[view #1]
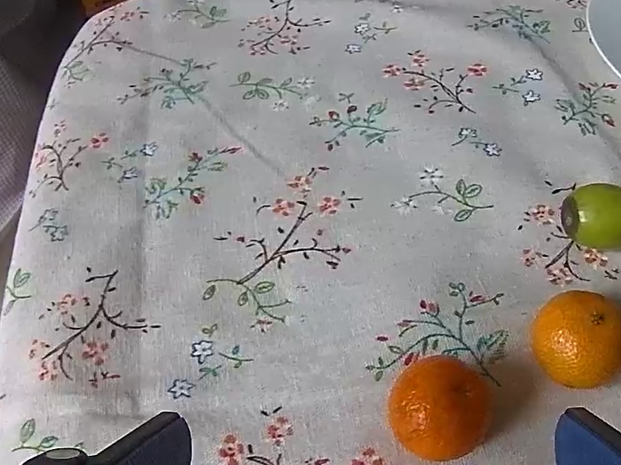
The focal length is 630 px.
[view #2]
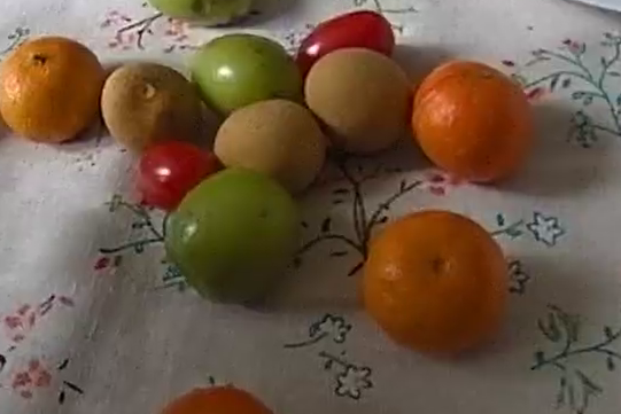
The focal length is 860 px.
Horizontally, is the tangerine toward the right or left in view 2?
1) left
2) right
2) right
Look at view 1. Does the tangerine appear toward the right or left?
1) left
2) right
2) right
